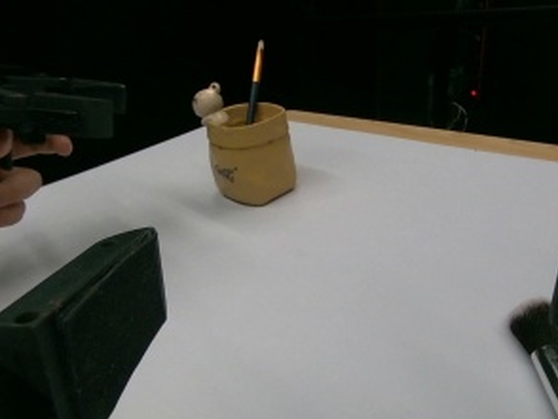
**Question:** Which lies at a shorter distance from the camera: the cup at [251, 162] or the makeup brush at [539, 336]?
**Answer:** makeup brush

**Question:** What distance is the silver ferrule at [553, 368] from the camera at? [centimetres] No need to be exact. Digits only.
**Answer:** 18

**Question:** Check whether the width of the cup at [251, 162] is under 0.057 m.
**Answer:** No

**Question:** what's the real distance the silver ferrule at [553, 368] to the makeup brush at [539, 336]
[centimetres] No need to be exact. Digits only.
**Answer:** 2

